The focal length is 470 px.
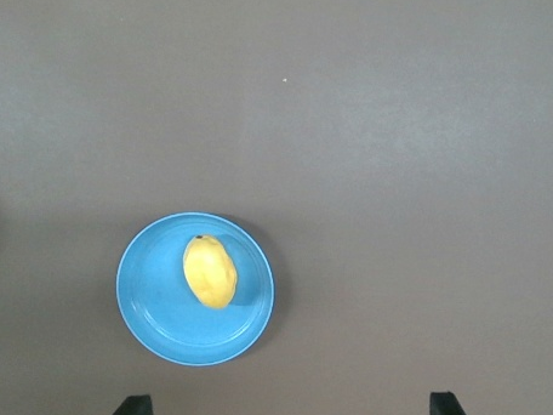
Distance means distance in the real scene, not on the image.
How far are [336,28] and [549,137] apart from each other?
0.296 metres

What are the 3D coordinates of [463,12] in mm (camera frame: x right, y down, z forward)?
(226, -235, 555)

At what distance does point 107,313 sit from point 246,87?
34.5 centimetres

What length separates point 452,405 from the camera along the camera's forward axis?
0.129 m

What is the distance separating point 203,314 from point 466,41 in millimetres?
473

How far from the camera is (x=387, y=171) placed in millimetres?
580

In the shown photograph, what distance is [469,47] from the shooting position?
1.830ft

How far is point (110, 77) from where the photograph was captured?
1.986 feet

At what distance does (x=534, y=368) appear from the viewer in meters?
0.581

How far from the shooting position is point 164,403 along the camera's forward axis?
63.8 centimetres

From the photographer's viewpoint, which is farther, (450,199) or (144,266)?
(144,266)

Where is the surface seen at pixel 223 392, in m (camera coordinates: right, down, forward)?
(-0.070, 0.249, 0.627)

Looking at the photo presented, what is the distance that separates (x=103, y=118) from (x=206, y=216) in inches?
7.04

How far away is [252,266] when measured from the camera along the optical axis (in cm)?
59.8

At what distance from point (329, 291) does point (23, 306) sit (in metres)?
0.404

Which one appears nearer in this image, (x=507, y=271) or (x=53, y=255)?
(x=507, y=271)

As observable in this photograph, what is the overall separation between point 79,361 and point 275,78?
45.3cm

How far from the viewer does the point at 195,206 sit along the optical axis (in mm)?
609

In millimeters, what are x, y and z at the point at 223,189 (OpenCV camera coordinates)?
(-65, -21, 604)

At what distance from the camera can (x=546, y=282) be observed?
571 mm

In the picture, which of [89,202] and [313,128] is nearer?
[313,128]
